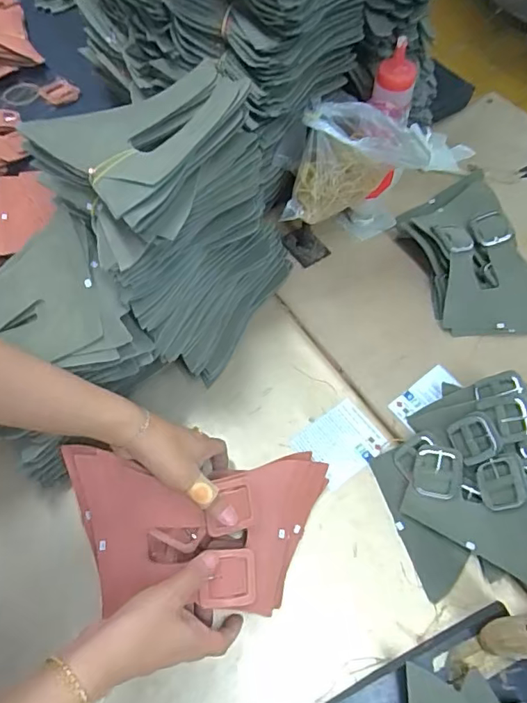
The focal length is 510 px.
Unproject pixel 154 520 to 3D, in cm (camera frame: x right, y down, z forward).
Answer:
(-9.7, 15.2, 47.1)

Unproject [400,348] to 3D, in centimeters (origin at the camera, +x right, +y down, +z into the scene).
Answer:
(16.3, -0.4, 60.8)

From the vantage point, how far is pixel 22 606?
0.501 metres

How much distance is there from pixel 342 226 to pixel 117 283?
35.2cm

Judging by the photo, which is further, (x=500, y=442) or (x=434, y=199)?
(x=434, y=199)

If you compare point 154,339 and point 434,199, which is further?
point 434,199

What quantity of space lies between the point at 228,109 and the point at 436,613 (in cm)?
50.1

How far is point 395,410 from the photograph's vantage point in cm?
57.0

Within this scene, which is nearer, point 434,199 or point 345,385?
point 345,385

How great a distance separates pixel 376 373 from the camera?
0.596 m

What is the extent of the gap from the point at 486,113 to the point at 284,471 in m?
0.654

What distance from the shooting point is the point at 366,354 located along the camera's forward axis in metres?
0.610

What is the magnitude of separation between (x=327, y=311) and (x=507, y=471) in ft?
0.898

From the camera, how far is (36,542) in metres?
0.530

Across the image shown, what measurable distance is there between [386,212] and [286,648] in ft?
1.740

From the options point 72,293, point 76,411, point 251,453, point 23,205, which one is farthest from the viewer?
point 23,205

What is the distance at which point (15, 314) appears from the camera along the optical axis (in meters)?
0.486

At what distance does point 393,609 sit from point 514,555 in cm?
12.2

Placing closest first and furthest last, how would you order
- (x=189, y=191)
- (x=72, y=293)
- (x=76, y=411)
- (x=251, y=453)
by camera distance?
1. (x=76, y=411)
2. (x=189, y=191)
3. (x=72, y=293)
4. (x=251, y=453)

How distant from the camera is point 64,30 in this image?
0.870m

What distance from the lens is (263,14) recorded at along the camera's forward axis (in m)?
0.464

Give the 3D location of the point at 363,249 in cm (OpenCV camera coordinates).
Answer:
(13.4, -13.7, 68.1)

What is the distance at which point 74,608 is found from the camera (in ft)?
1.643
